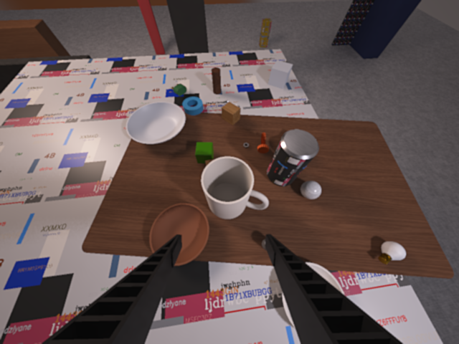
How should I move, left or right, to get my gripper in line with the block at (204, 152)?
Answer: left
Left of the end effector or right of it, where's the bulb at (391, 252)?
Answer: right
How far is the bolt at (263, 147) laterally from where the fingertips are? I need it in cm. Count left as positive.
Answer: -9.7
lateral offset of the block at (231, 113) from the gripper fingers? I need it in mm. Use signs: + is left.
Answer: -19
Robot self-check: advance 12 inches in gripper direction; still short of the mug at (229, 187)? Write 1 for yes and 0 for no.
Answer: 0
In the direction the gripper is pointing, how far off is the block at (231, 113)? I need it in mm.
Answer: 291
